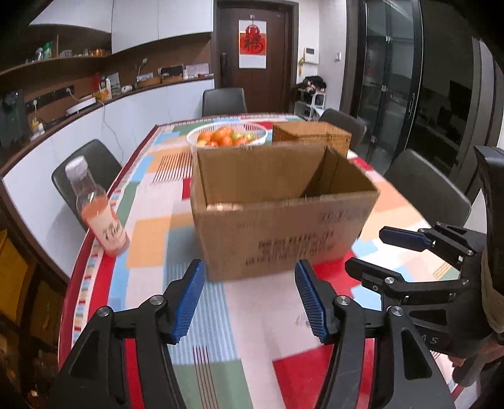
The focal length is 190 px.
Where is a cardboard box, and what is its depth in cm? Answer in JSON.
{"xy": [268, 206], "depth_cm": 18.7}
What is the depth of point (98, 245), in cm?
31.9
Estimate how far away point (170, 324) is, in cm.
6.7
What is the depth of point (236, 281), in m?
0.286
